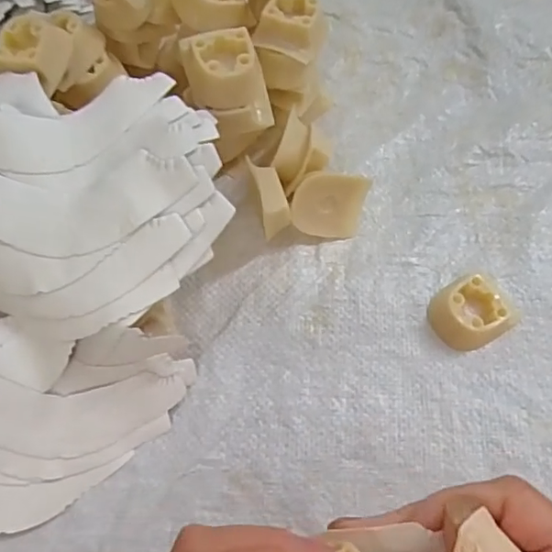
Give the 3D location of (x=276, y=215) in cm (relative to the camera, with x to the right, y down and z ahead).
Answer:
(0.0, -3.4, 30.0)

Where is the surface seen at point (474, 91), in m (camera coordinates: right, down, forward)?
(0.140, -0.130, 0.379)

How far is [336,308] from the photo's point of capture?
0.312 m

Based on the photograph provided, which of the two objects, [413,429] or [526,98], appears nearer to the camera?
[413,429]

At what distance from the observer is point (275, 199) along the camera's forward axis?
299 millimetres

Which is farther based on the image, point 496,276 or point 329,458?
point 496,276

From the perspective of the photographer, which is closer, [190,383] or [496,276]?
[190,383]

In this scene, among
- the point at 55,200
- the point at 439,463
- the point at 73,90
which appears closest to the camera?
the point at 55,200

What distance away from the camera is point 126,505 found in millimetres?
266

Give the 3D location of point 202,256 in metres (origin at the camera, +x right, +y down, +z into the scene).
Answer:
(-0.035, -0.009, 0.257)

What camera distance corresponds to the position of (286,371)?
0.298 meters

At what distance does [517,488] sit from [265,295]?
168mm

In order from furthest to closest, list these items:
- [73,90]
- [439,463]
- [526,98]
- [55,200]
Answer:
[526,98] > [73,90] > [439,463] > [55,200]

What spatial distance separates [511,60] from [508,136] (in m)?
0.065

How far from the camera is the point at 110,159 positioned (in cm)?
25.2

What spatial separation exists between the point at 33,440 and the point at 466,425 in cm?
22.0

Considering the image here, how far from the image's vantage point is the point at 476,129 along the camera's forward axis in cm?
36.3

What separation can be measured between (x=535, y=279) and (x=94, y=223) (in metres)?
0.248

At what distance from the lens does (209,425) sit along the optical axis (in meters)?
0.282

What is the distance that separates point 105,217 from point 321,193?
0.408 ft

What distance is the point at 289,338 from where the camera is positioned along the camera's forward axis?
30.4cm

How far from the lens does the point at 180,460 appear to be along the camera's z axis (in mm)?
275

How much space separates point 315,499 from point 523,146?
25.9 cm
